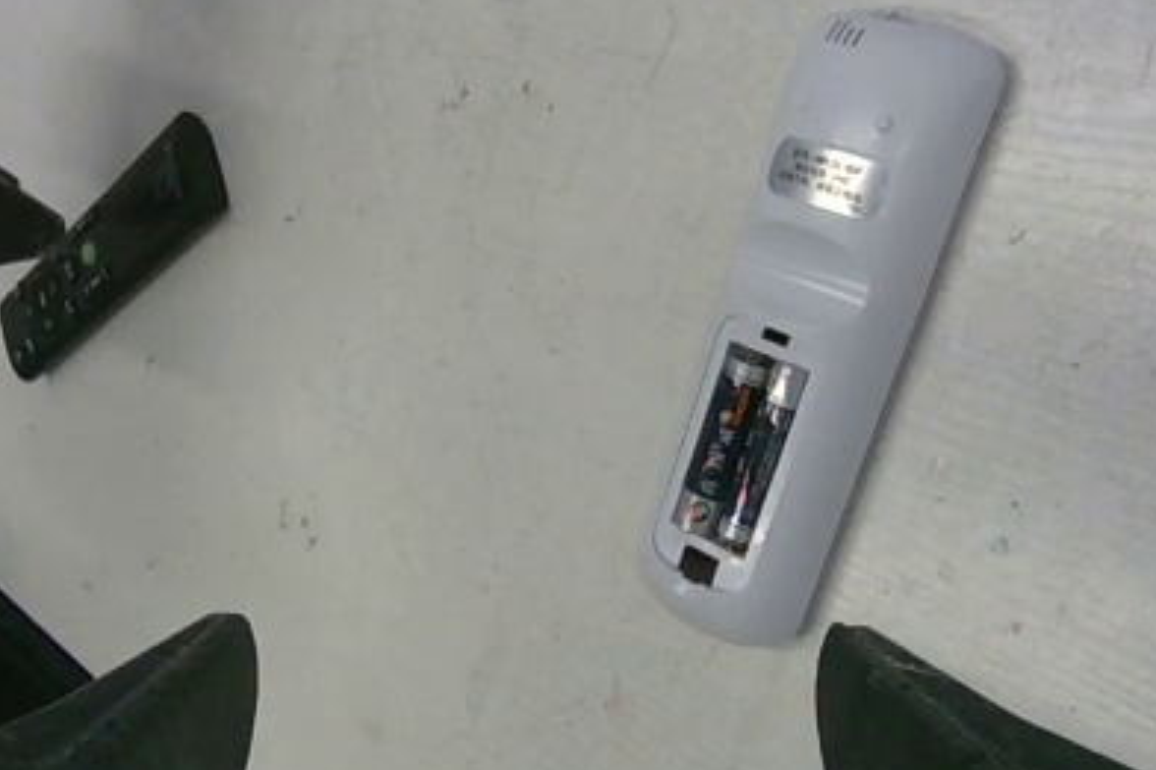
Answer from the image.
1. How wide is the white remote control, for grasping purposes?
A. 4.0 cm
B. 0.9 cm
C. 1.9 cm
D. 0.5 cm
A. 4.0 cm
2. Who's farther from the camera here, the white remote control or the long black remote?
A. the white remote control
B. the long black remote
B. the long black remote
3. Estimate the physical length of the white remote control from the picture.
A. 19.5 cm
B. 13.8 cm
B. 13.8 cm
